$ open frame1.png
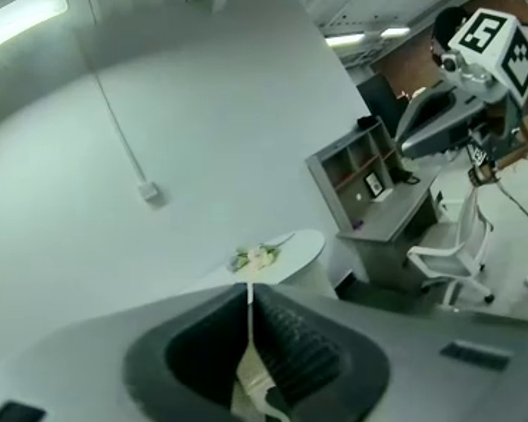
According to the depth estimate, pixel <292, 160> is 1.47 m from the camera.
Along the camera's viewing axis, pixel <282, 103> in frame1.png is 1.45 m out.
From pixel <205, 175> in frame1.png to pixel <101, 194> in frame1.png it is 0.60 m.
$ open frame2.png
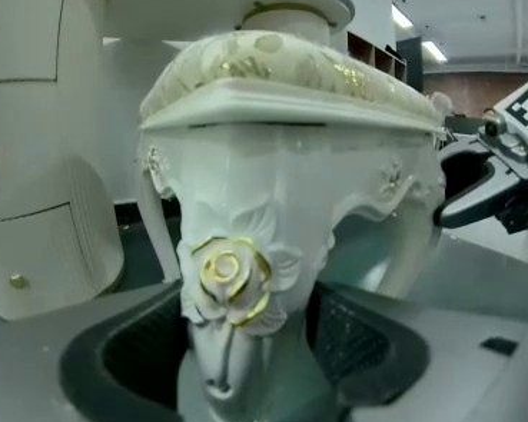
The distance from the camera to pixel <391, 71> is 1.30 m.
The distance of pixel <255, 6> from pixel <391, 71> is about 1.40 m.
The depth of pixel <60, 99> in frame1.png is 0.86 m.
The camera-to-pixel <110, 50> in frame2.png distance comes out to 0.55 m.
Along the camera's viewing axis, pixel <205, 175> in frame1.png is 1.23 m out.
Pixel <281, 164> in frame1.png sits 1.43 m from the camera.
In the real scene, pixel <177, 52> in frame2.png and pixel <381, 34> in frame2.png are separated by 1.70 m, point to point.
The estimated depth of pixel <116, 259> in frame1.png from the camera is 1.03 m.
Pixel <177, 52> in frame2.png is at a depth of 0.68 m.
